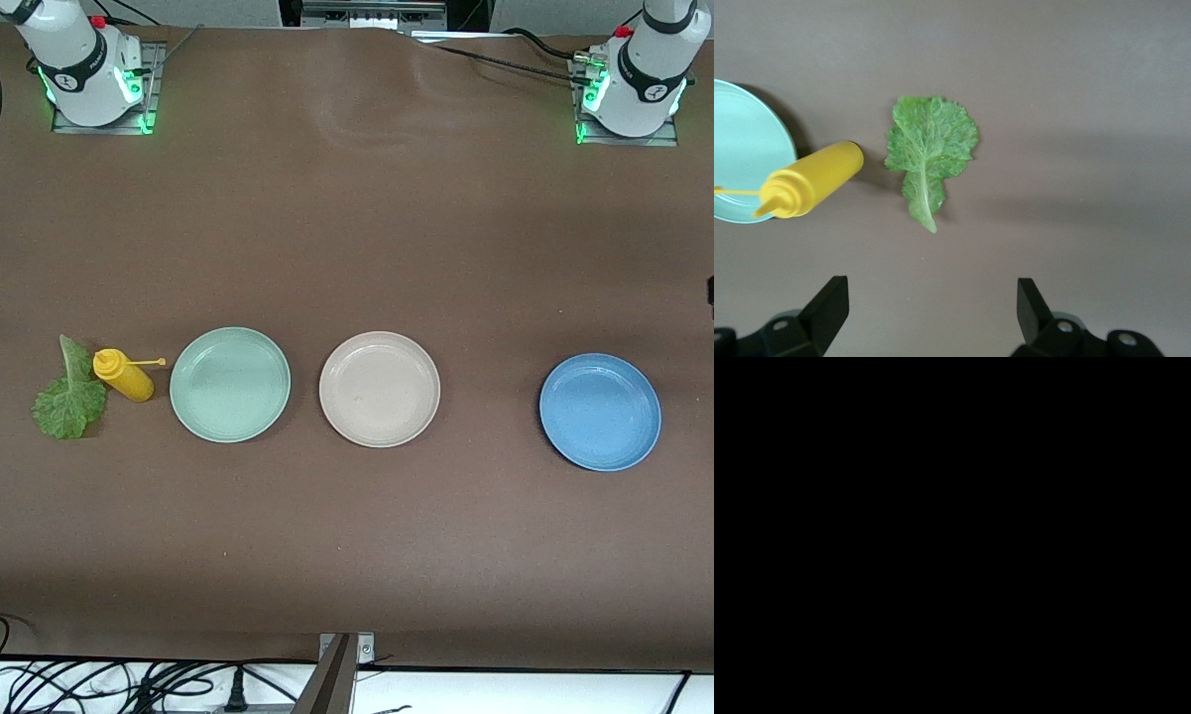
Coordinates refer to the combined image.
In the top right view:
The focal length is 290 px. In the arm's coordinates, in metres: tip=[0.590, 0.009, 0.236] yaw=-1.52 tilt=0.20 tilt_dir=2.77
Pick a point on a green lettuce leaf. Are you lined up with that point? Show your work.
Green lettuce leaf: at (930, 153)
Spot straight below the gripper: (958, 172)
Offset right in the picture ≈ -0.035 m
Offset up in the picture ≈ 0.030 m
Picture right, in the arm's axes = (cos(yaw), sin(yaw)) = (cos(-1.52), sin(-1.52)) = (0.051, -0.999)
Picture up, in the arm's axes = (-sin(yaw), cos(yaw)) = (0.999, 0.051)
Move = offset right * picture right + offset up * picture up = -0.035 * (0.051, -0.999) + 0.030 * (0.999, 0.051) = (0.028, 0.036) m
Target = tip + move = (0.590, 0.009) + (0.028, 0.036) = (0.618, 0.045) m
Distance to move = sqrt(0.028^2 + 0.036^2) = 0.046 m
Lined up (within 0.02 m)? 0.046 >= 0.02, so no
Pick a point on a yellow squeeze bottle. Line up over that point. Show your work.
Yellow squeeze bottle: at (812, 178)
Spot straight below the gripper: (958, 172)
Offset right in the picture ≈ -0.133 m
Offset up in the picture ≈ 0.027 m, ignoring height (the point only appears below the landing spot because of the viewpoint)
Picture right, in the arm's axes = (cos(yaw), sin(yaw)) = (cos(-1.52), sin(-1.52)) = (0.051, -0.999)
Picture up, in the arm's axes = (-sin(yaw), cos(yaw)) = (0.999, 0.051)
Move = offset right * picture right + offset up * picture up = -0.133 * (0.051, -0.999) + 0.027 * (0.999, 0.051) = (0.020, 0.134) m
Target = tip + move = (0.590, 0.009) + (0.020, 0.134) = (0.610, 0.143) m
Distance to move = sqrt(0.020^2 + 0.134^2) = 0.135 m
Lined up already (within 0.02 m)? 0.135 >= 0.02, so no
